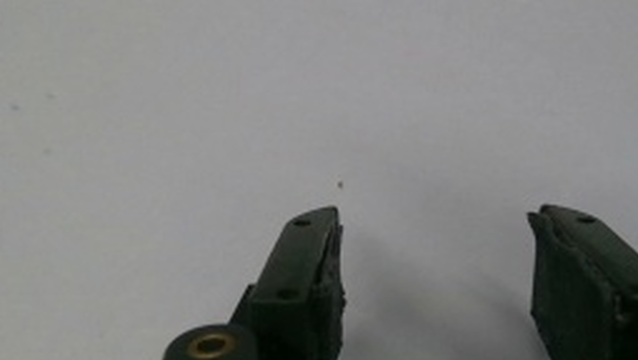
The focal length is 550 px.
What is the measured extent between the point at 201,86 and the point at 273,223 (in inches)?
2.10

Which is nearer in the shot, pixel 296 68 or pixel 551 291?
pixel 551 291

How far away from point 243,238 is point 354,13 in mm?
85

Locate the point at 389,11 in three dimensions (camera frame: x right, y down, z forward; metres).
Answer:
(0.023, -0.054, 0.177)

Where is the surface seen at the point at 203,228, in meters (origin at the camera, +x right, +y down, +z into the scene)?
(-0.028, 0.012, 0.139)

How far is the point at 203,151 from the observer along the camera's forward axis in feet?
0.502

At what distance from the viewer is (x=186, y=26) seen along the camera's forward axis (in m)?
0.183

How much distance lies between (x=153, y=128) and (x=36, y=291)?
5.1 cm

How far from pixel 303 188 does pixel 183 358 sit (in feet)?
0.261

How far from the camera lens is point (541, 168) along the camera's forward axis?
0.448 feet

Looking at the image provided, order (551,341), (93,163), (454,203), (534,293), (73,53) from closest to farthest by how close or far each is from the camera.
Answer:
(551,341) < (534,293) < (454,203) < (93,163) < (73,53)

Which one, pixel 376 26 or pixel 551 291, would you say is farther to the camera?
pixel 376 26

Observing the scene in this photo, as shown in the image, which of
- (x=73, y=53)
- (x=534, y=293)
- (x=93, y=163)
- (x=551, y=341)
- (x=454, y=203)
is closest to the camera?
(x=551, y=341)

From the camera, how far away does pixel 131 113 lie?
0.164 meters

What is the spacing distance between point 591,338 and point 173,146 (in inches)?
4.68

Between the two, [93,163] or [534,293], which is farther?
[93,163]

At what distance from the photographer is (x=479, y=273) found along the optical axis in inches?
4.84

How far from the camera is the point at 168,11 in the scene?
18.8cm

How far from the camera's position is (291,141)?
5.97 inches

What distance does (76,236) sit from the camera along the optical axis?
0.469 feet

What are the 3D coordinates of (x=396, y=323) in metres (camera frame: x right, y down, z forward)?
(0.018, 0.032, 0.120)

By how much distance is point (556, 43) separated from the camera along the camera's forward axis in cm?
16.1
